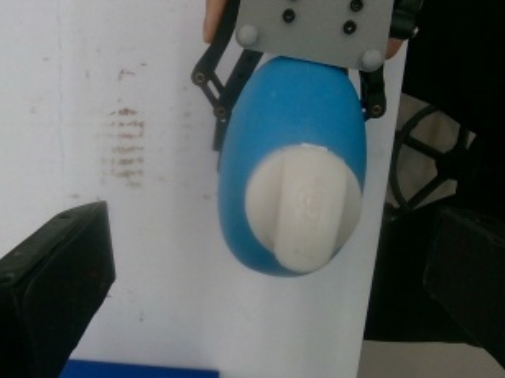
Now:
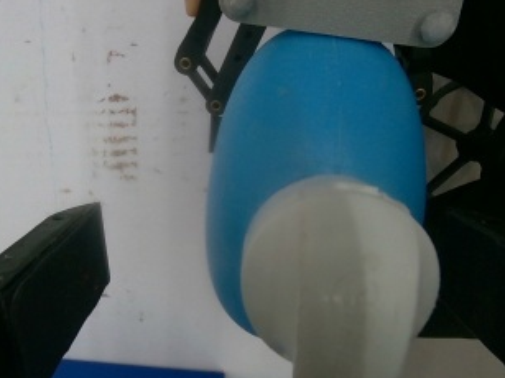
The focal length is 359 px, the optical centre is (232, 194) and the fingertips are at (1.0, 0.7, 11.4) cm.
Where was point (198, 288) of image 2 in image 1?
[196, 289]
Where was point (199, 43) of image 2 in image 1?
[211, 63]
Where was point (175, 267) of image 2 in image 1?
[175, 268]
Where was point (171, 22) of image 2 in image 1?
[178, 45]
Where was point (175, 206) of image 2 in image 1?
[177, 211]
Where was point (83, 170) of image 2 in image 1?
[91, 177]
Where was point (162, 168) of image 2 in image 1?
[166, 176]
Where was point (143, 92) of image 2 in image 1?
[151, 107]
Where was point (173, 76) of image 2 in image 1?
[179, 93]
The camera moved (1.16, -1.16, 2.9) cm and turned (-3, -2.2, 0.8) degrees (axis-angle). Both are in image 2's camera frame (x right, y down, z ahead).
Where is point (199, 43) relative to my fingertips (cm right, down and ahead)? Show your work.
Same point in image 1: (211, 63)
Lens distortion: small
Without the rotation = (211, 63) rotated by (3, 2.2, -0.8) degrees = (223, 42)
Disparity in x = 223 − 199 = 24 px
Pixels from centre = 223 − 232 = -9 px
Depth = (focal length × move right − pixels from centre × move ahead) / disparity = (359 × 1.16 − (-9) × 2.9) / 24 = (416.44 − (-26.1)) / 24 = 442.54 / 24 = 18.4 cm
Right of the camera = (x − centre x) × depth / focal length = (199 − 232) × 18.4 / 359 = -1.7 cm
Down from the camera = (y − centre y) × depth / focal length = (43 − 194) × 18.4 / 359 = -7.7 cm
From the fingertips = (right, down, depth) − fingertips = (-1.7, -7.7, 18.4) − (1.0, 0.7, 11.4) = (-2.7, -8.4, 7.0) cm
Between the fingers? no
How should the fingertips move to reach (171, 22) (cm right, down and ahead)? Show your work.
Same point in image 1: (178, 45)
Lens distortion: small
Without the rotation = (178, 45) rotated by (3, 2.2, -0.8) degrees = (189, 24)
Disparity in x = 189 − 171 = 18 px
Pixels from centre = 189 − 232 = -43 px
Depth = (focal length × move right − pixels from centre × move ahead) / disparity = (359 × 1.16 − (-43) × 2.9) / 18 = (416.44 − (-124.7)) / 18 = 541.14 / 18 = 30.1 cm
Right of the camera ≈ -5.1 cm
Down from the camera ≈ -14.6 cm
From the fingertips = (right, down, depth) − fingertips = (-5.1, -14.6, 30.1) − (1.0, 0.7, 11.4) = (-6.1, -15.3, 18.7) cm
Between the fingers? no
